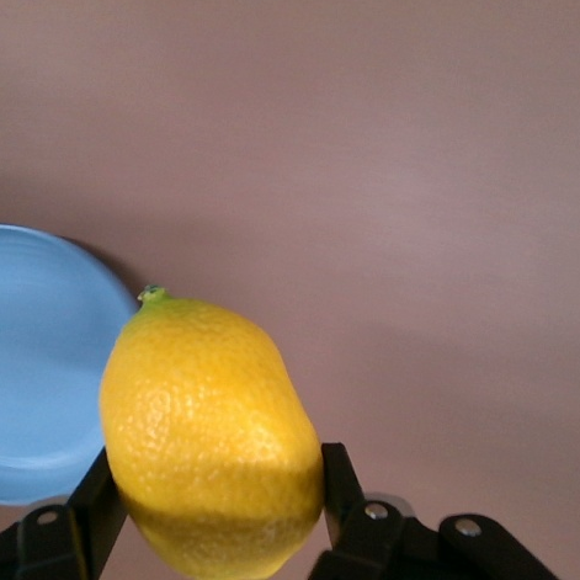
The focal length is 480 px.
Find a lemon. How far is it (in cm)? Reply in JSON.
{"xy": [211, 435], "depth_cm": 12.1}
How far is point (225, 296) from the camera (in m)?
0.335
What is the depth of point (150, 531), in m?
0.124
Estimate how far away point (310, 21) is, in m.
0.308
